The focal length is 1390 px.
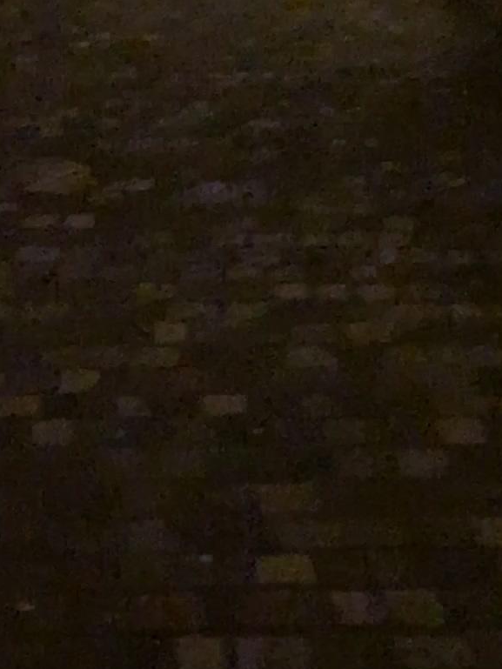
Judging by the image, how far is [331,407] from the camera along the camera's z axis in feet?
8.33

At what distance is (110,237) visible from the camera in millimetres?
3240

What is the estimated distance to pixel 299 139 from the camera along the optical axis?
3.89 metres

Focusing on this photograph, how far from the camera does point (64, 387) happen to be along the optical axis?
2.58 meters

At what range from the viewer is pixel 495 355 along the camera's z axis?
274 centimetres

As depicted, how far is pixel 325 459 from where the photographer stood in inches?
93.5

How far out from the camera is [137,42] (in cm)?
482

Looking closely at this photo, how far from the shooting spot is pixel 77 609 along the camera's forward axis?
1.99m

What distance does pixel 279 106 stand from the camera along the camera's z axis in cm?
412
